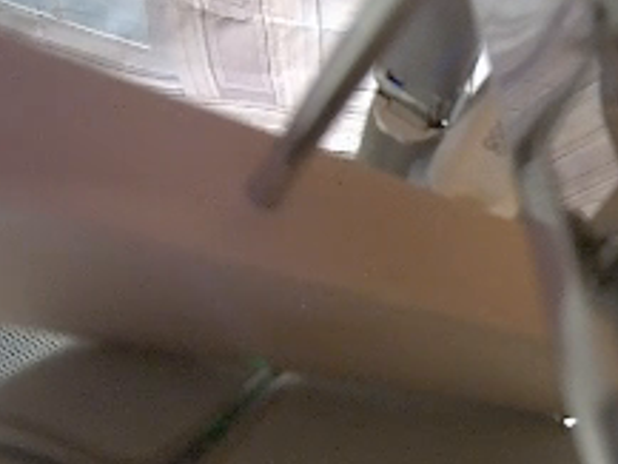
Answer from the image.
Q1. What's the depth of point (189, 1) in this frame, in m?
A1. That's 0.688 metres.

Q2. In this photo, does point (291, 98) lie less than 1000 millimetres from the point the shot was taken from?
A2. Yes

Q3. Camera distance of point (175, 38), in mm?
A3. I'd estimate 726 millimetres.

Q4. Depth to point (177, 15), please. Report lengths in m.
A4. Roughly 0.704 metres from the viewpoint.

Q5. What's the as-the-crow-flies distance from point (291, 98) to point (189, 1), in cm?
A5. Roughly 13.6 centimetres in a straight line.

